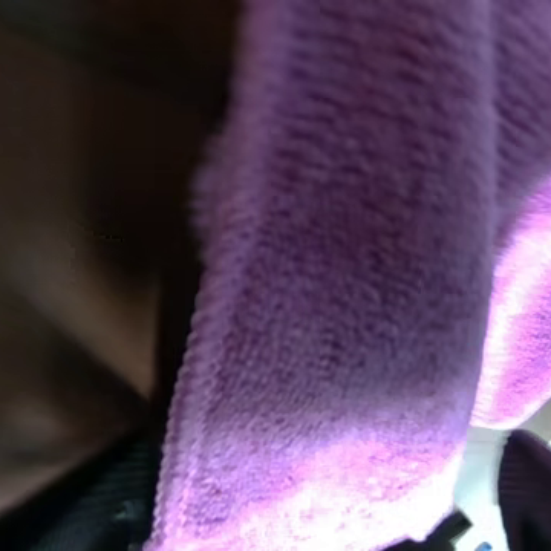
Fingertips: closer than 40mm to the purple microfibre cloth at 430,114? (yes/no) no
